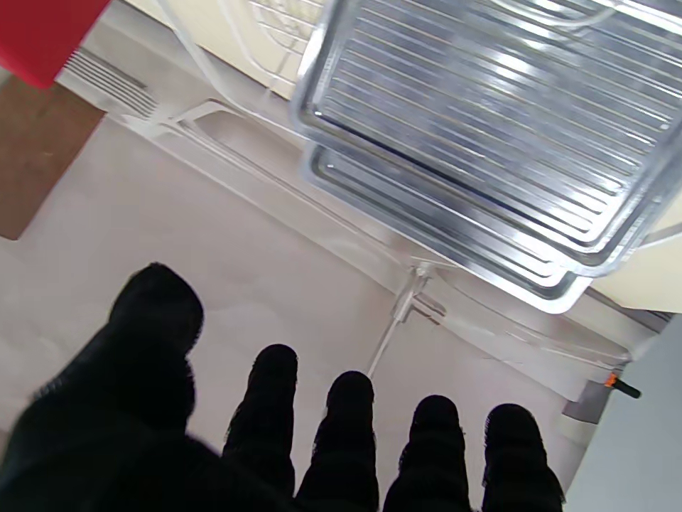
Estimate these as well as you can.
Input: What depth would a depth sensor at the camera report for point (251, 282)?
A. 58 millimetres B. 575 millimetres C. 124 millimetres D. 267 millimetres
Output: B. 575 millimetres
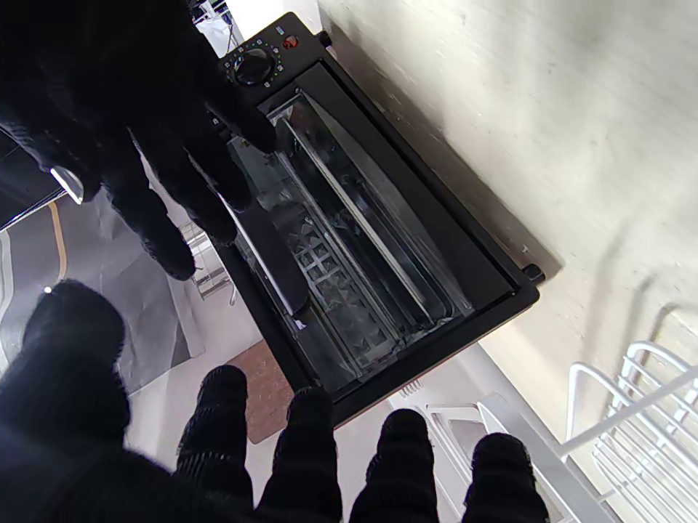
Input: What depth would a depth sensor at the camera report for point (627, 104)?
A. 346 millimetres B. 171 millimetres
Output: B. 171 millimetres
